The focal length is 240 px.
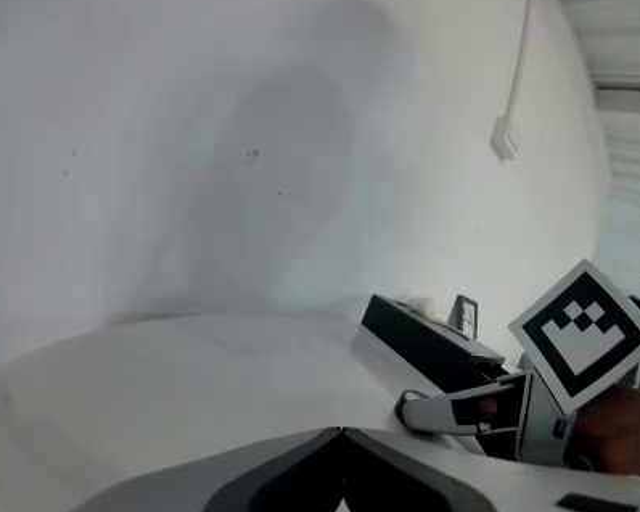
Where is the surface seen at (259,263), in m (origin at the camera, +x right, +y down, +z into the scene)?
(-0.091, 0.010, 0.368)

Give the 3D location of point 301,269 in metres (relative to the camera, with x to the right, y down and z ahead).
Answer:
(-0.030, 0.022, 0.399)

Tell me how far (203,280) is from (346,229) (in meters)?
0.24

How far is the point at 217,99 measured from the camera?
29.8cm

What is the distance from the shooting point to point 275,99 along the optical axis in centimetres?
32.9

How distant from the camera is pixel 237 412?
151 mm

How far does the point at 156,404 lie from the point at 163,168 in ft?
0.91

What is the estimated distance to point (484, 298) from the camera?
65.7 centimetres

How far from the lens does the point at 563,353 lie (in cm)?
8.3

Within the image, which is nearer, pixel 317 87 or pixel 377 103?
pixel 317 87

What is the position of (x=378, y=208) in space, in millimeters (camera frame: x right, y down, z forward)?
(104, -87, 436)

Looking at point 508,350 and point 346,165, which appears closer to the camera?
point 346,165

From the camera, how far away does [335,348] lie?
1.036 feet

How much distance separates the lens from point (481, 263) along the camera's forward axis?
1.985 ft

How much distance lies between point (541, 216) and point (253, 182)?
978mm

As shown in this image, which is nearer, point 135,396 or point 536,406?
point 536,406

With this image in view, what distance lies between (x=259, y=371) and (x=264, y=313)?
17.5 cm

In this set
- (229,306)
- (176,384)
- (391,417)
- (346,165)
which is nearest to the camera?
(176,384)

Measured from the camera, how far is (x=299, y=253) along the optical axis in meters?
0.39

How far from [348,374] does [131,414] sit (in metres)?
0.22

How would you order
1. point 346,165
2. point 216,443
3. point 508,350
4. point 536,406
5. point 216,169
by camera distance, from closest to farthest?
point 536,406 < point 216,443 < point 216,169 < point 346,165 < point 508,350

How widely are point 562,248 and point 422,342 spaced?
3.901ft

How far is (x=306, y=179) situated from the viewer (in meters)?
0.37
